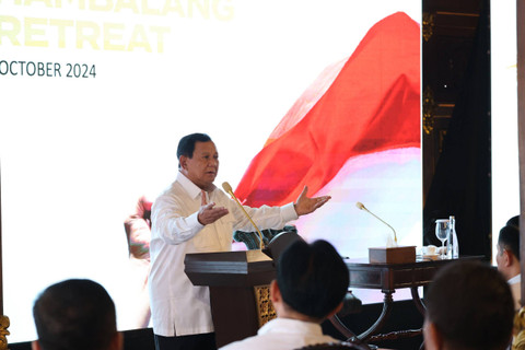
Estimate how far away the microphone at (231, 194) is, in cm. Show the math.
Edge pixels: (224, 181), (264, 247)
Actual size parallel to the image plane ≈ 33.6 cm
Size in the image = √((264 - 224)² + (247 - 181)²) = 77 px
Focal length ≈ 1520 px
Depth = focal length × actual size / size in the image = 1520 × 33.6 / 77 = 663.3 cm
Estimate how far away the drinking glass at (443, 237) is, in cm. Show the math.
Edge pixels: (442, 218), (442, 255)
Actual size parallel to the image plane ≈ 23.1 cm
Size in the image = 255 - 218 = 37 px
Depth = focal length × actual size / size in the image = 1520 × 23.1 / 37 = 949.0 cm
